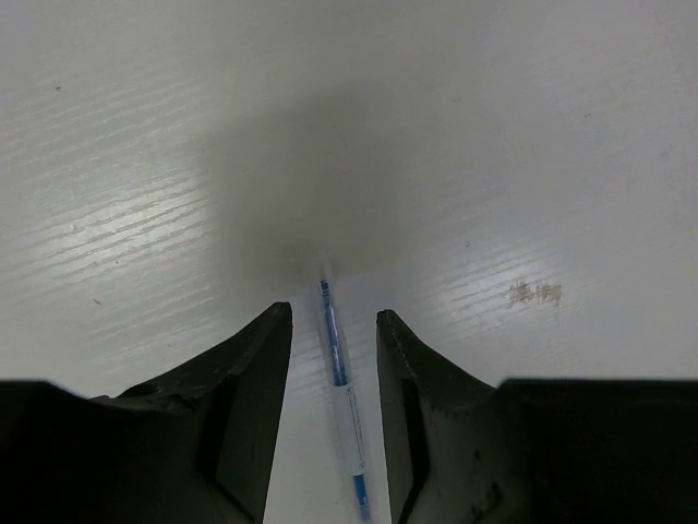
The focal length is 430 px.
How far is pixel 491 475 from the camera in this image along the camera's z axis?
0.040m

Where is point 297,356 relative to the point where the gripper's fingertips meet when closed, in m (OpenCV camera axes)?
(-0.015, 0.021, 0.027)

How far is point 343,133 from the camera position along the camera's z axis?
6.02 inches

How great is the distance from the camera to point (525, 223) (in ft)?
0.581

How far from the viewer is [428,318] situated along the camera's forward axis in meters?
0.183

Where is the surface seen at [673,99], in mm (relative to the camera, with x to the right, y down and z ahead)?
(132, -67, 172)

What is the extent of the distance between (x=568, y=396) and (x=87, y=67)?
0.517 ft

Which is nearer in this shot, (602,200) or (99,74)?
(99,74)

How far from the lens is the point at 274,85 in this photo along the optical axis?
0.472 ft

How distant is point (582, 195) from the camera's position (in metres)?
0.178

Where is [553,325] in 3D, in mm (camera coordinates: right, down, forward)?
(94, 28, 196)

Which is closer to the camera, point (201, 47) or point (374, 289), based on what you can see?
point (201, 47)

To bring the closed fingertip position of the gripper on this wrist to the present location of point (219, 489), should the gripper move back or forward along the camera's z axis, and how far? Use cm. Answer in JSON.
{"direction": "back", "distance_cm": 7.7}

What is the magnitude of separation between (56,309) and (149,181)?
59 millimetres

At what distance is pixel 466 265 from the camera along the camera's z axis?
0.178 metres

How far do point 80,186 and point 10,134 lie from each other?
0.079 feet

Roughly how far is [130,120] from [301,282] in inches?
3.18

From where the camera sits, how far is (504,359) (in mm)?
197

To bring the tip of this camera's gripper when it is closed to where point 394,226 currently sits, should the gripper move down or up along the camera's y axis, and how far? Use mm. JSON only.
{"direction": "up", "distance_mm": 32}

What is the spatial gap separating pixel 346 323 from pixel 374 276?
0.075 ft

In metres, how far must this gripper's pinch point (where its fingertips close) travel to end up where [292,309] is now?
0.026

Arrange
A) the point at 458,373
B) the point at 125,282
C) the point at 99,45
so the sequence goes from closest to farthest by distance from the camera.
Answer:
the point at 458,373 → the point at 99,45 → the point at 125,282

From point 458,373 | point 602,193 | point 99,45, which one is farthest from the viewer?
point 602,193

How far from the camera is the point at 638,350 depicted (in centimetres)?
21.0

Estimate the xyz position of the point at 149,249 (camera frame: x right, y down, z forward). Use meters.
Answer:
(-0.071, -0.006, 0.153)

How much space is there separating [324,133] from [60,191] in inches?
3.59
